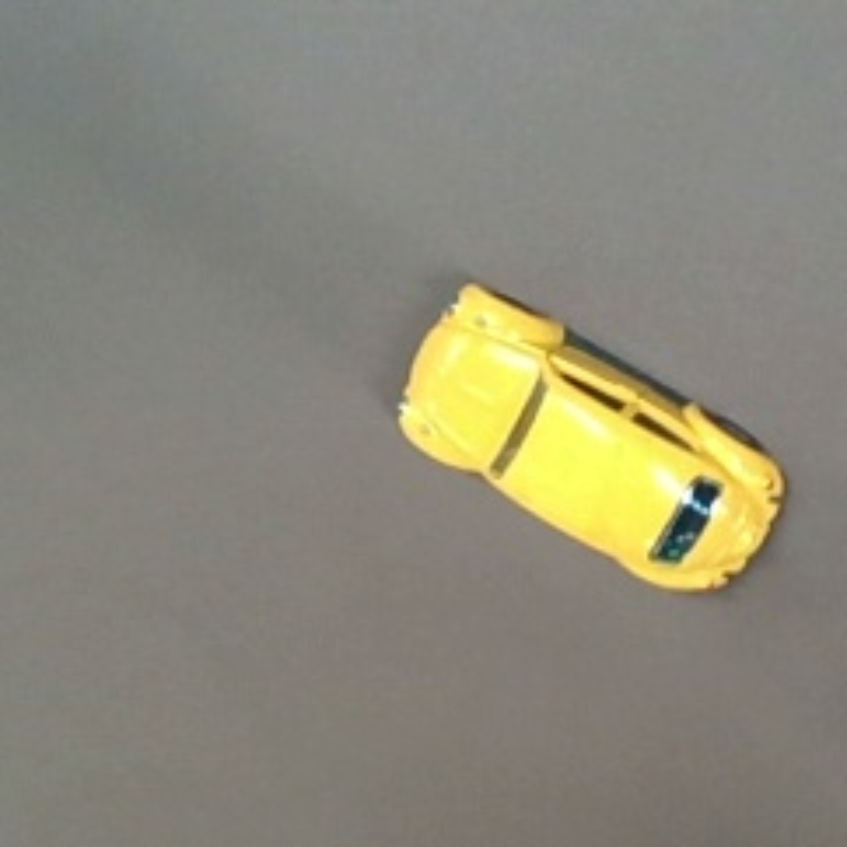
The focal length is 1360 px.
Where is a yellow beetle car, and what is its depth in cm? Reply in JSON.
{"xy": [516, 400], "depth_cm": 35.7}
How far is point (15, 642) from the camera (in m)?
0.422
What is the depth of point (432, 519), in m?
0.396
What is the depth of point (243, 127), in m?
0.375
